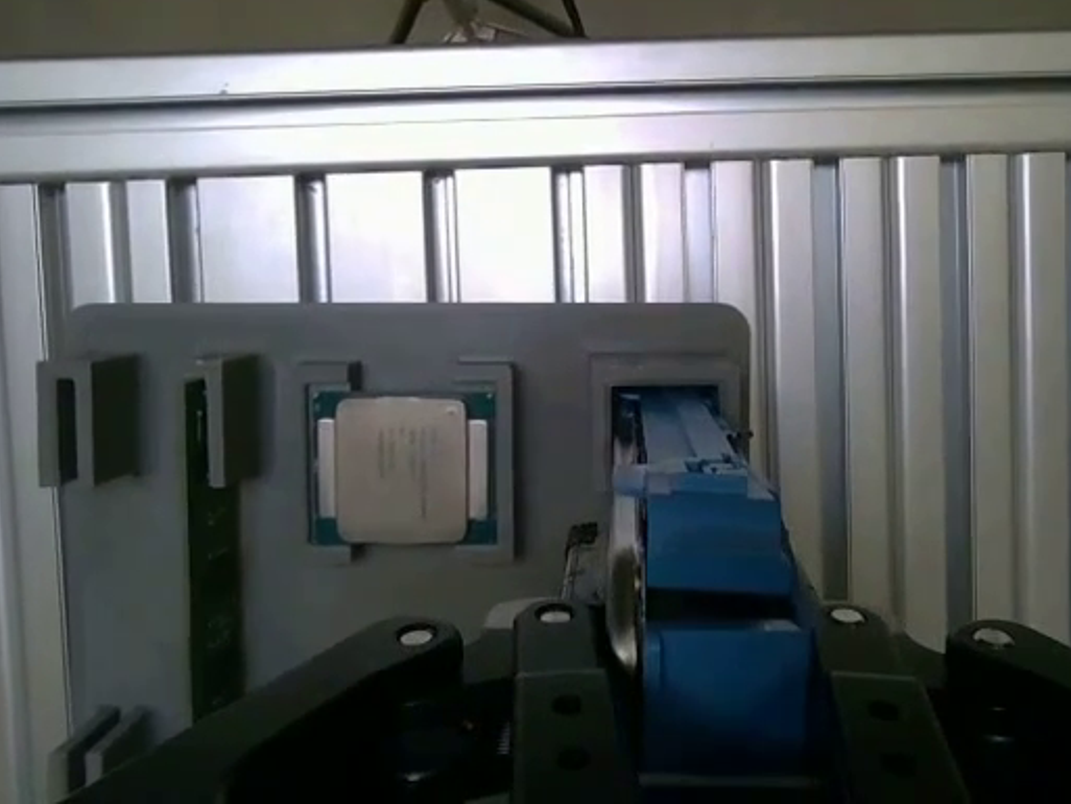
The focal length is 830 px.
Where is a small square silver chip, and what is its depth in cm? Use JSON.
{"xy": [401, 447], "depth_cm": 23.6}
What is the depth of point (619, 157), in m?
0.256
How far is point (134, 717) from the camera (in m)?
0.240
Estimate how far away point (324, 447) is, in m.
0.238
